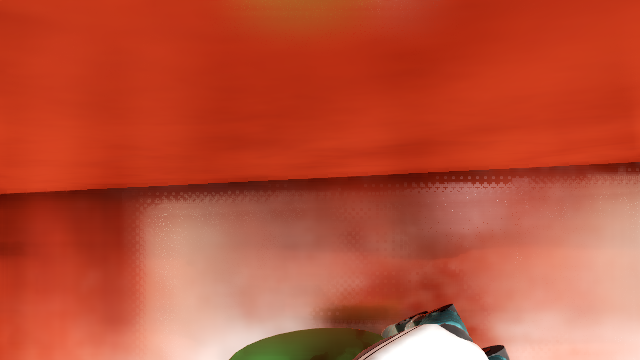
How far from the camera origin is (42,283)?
0.331 metres

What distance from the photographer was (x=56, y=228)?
13.05 inches

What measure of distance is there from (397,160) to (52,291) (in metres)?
0.226

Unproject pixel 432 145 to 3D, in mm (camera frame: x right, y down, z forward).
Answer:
(35, -11, 177)

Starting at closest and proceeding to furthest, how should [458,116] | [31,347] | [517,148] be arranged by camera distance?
[458,116], [517,148], [31,347]

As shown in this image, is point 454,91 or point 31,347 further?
point 31,347

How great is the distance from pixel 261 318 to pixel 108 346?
9.2 cm

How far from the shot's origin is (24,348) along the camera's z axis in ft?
1.087

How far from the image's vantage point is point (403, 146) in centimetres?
17.7

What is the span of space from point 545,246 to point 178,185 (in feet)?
0.630

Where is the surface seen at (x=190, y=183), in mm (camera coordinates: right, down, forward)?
(-69, 2, 305)

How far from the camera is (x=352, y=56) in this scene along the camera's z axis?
0.078m

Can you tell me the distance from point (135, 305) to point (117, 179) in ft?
0.286

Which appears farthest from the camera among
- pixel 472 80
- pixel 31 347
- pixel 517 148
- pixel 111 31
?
pixel 31 347

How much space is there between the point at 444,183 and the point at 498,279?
52 mm

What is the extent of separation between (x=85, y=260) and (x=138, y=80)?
10.54 inches

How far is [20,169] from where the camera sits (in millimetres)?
209

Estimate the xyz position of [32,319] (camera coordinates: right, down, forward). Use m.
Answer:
(-0.167, 0.081, 0.331)

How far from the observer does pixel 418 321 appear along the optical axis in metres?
0.198

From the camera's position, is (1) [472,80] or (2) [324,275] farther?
(2) [324,275]

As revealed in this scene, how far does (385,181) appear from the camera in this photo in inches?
11.36

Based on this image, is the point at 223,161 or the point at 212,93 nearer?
the point at 212,93

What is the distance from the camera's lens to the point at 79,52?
7.3 cm
